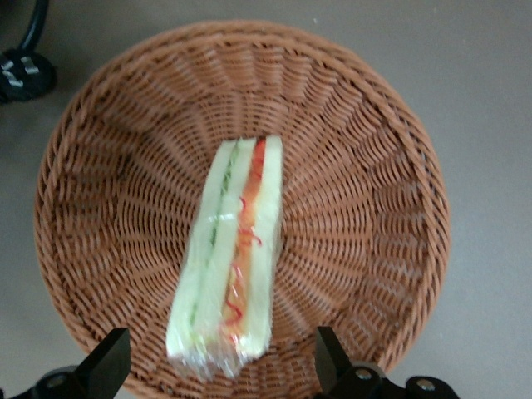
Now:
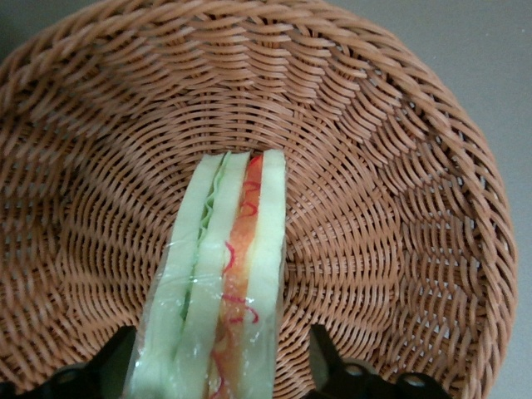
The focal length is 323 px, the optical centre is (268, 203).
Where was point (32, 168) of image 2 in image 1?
[100, 153]
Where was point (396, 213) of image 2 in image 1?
[368, 183]
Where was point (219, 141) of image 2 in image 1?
[233, 131]
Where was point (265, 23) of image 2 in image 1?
[264, 47]
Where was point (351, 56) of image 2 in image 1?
[325, 68]
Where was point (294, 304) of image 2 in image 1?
[291, 253]
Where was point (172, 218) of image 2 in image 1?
[199, 188]
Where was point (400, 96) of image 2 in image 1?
[361, 95]
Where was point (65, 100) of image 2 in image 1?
[126, 104]
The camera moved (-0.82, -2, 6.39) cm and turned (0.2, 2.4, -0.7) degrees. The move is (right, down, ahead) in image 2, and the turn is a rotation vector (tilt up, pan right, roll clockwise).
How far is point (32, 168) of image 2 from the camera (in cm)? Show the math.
Same point in image 1: (100, 153)
Lens distortion: small
With the camera's turn undone = (100, 153) rotated by (-0.2, -2.4, 0.7) degrees = (83, 151)
Disparity in x = 83 − 32 = 51 px
Pixels from centre = 83 − 268 = -185 px
Depth = (focal length × move right − pixels from centre × move ahead) / disparity = (323 × (-0.82) − (-185) × 6.39) / 51 = (-264.86 − (-1182.15)) / 51 = 917.29 / 51 = 18.0 cm
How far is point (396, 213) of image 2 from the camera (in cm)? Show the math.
Same point in image 1: (368, 183)
Lens distortion: small
With the camera's turn undone = (368, 183) rotated by (-0.2, -2.4, 0.7) degrees = (354, 185)
Disparity in x = 354 − 396 = -42 px
Pixels from centre = 354 − 268 = 86 px
Depth = (focal length × move right − pixels from centre × move ahead) / disparity = (323 × (-0.82) − 86 × 6.39) / (-42) = (-264.86 − 549.54) / (-42) = -814.4 / (-42) = 19.4 cm
